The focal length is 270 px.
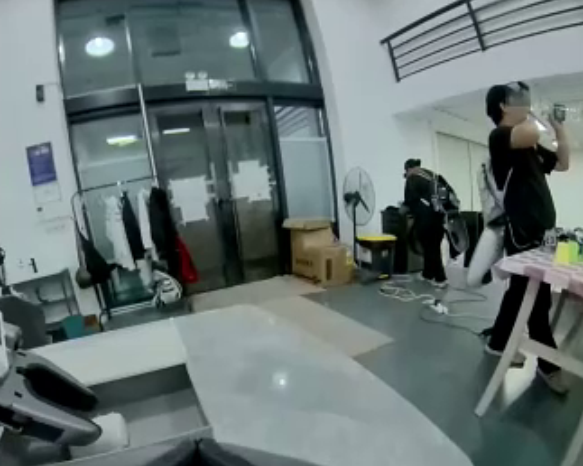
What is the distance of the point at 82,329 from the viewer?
202.9 cm

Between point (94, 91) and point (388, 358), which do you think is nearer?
point (388, 358)

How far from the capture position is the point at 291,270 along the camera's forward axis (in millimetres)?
3852

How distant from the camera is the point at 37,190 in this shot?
2089 mm

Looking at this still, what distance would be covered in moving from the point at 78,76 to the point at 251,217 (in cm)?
275.4

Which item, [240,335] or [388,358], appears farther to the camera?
[388,358]

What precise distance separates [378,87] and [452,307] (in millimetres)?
3399

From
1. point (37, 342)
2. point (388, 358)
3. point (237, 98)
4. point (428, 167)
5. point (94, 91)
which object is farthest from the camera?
point (428, 167)

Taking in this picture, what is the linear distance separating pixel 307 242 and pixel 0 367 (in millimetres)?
3416

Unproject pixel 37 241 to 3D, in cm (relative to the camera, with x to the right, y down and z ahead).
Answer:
(-256.4, -7.9, 206.6)

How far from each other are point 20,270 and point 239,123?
3128 mm

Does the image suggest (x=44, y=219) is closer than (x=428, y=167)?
Yes

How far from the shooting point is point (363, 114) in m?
4.177

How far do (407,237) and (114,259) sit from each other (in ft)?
12.021

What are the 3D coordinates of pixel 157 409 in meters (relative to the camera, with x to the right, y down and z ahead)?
(-0.158, 0.218, 0.264)

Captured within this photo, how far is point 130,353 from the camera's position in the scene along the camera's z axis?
30.2 centimetres

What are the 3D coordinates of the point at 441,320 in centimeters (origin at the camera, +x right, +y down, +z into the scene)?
(127.1, 64.8, 220.5)

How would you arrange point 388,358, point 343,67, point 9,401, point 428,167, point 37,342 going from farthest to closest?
point 428,167
point 343,67
point 388,358
point 37,342
point 9,401

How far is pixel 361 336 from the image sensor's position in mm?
1996

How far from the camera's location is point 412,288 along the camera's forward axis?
3107 millimetres

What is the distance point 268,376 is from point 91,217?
10.251 feet

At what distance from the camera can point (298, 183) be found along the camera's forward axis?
403.9 cm

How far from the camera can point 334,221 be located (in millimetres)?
4353
